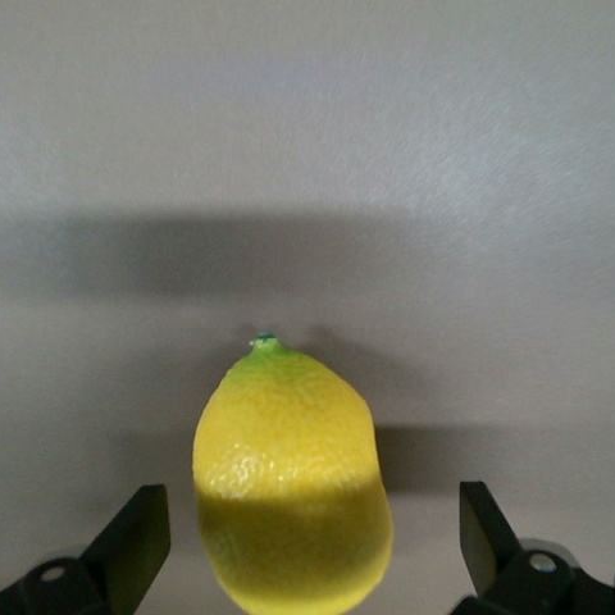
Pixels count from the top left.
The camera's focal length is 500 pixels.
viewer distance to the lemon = 0.133 meters
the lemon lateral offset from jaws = Left by 0.005 meters
